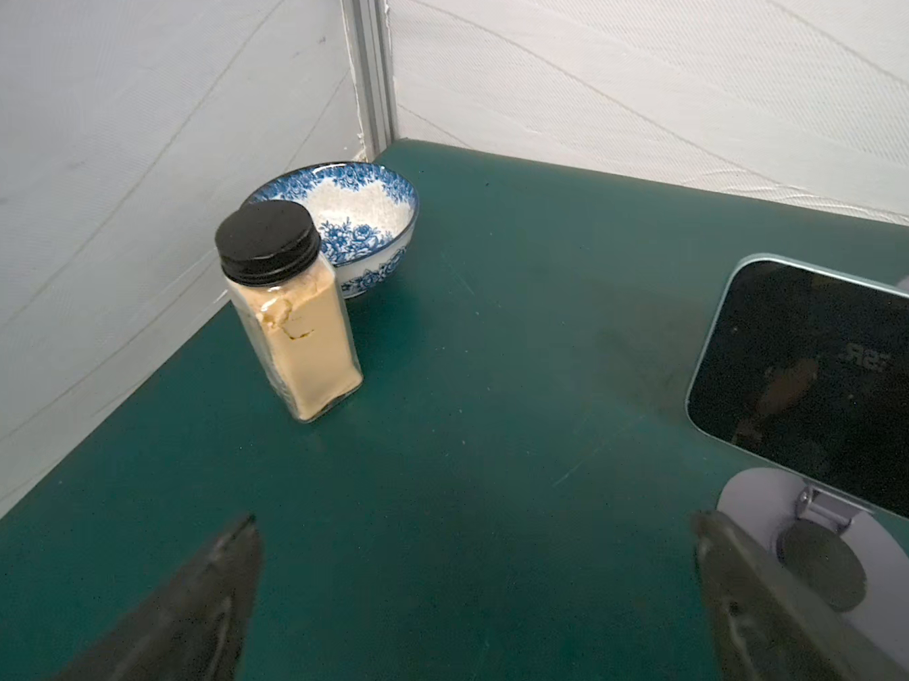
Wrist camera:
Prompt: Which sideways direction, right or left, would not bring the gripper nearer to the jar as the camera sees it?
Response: right

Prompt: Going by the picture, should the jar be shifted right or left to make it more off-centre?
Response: left

